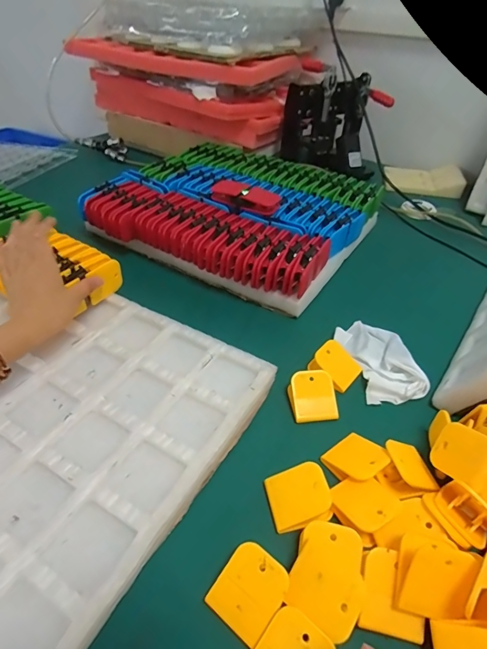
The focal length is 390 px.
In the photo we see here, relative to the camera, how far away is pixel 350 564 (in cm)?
30.0

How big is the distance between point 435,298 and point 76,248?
22.44 inches

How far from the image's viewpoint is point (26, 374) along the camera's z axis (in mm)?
426

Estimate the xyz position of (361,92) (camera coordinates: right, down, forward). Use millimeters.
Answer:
(251, -494, 843)

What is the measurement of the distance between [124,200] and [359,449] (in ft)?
1.72

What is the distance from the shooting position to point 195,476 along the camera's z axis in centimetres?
35.1

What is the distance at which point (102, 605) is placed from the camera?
278mm

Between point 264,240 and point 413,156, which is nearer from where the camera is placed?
point 264,240

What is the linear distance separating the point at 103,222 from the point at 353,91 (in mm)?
614

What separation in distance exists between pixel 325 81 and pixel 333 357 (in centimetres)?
61.5

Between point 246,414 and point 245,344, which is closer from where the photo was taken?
point 246,414

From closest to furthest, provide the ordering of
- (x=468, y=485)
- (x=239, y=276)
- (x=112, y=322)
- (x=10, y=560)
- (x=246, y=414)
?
1. (x=10, y=560)
2. (x=468, y=485)
3. (x=246, y=414)
4. (x=112, y=322)
5. (x=239, y=276)

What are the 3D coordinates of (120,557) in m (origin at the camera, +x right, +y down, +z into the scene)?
(-0.094, 0.178, 0.301)

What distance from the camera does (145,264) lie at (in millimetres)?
665

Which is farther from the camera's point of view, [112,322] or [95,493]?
[112,322]

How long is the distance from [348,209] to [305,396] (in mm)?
373

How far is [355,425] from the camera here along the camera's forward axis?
433 mm

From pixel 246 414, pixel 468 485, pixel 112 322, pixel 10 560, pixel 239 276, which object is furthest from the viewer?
pixel 239 276

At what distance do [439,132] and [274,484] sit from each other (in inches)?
37.42

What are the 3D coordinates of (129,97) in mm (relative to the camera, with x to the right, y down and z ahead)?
(-271, -541, 939)

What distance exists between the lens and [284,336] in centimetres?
54.1

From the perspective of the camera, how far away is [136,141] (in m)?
1.01

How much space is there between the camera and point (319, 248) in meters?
0.56
